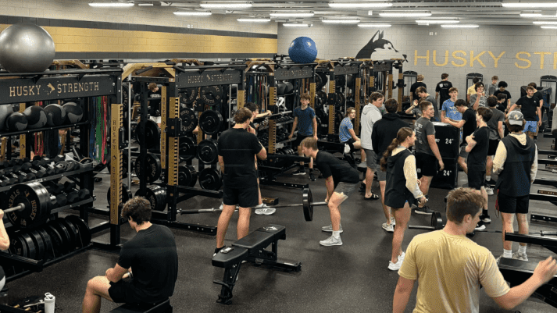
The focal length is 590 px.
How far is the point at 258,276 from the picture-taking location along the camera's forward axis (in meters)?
5.64

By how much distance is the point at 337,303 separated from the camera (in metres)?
5.05

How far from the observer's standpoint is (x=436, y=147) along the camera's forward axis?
743 cm

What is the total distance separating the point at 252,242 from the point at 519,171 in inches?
99.2

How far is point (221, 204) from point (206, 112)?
56.3 inches

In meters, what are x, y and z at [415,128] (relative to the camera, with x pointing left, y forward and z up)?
(-1.82, 7.87, 0.37)

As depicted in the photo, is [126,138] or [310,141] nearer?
[310,141]

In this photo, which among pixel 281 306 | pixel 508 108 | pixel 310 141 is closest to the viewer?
pixel 281 306

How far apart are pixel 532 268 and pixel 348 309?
1545 mm

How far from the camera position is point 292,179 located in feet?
32.4

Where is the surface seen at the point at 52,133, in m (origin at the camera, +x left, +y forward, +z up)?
(2.64, 6.99, 0.27)

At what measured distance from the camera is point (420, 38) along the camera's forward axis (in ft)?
65.8

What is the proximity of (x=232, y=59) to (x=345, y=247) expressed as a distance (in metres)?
15.0

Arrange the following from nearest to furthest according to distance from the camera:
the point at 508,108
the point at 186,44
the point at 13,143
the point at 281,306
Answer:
the point at 281,306 → the point at 13,143 → the point at 508,108 → the point at 186,44

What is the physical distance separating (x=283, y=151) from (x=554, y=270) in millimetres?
7933

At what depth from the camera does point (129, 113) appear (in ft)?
23.8

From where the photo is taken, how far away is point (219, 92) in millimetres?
9470

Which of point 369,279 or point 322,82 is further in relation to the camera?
point 322,82

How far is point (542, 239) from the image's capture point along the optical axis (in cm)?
445

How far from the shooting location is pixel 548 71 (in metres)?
18.6

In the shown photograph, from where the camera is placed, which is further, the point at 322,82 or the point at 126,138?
the point at 322,82

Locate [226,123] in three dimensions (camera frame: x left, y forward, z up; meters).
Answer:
(0.77, 8.88, 0.49)

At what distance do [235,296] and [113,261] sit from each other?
5.07 feet
